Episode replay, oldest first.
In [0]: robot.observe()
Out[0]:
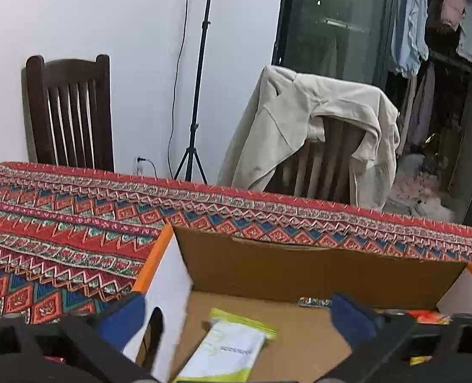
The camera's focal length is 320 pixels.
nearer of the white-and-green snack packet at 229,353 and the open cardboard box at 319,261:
the white-and-green snack packet
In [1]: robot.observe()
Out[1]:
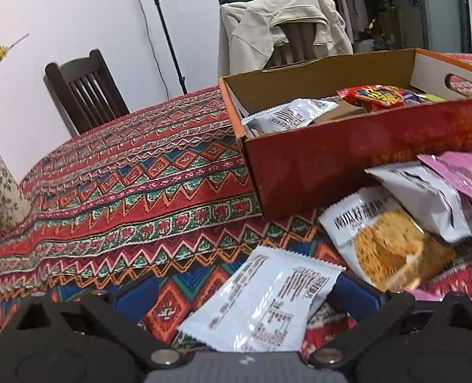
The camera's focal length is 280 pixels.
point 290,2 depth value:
37.6 inches
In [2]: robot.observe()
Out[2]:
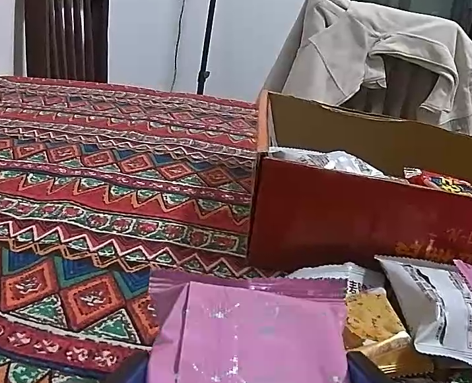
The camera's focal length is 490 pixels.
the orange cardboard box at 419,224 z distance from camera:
10.9 inches
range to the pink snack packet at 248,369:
5.4 inches
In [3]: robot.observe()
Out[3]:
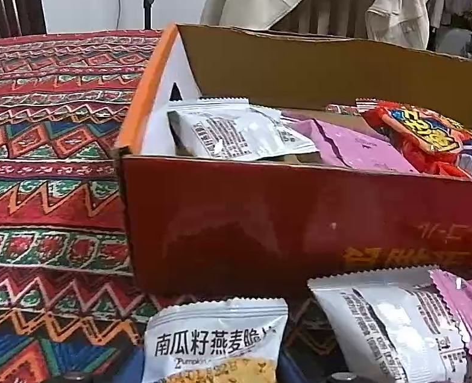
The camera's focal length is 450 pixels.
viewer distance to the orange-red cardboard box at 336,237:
6.9 inches
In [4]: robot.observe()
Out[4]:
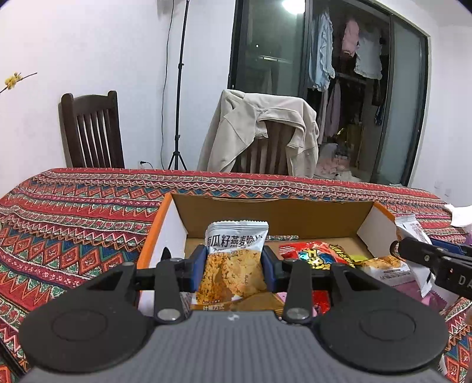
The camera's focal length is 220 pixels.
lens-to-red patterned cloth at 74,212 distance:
12.9 inches
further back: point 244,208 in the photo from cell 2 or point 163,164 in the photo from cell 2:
point 163,164 in the photo from cell 2
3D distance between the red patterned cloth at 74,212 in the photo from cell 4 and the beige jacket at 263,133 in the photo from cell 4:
35.8 inches
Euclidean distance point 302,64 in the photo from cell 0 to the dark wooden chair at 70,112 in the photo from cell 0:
55.3 inches
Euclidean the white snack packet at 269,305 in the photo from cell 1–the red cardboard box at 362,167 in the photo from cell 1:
4.8 inches
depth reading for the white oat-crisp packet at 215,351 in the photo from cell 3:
5.6 inches
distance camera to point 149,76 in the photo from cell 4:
48.1 inches
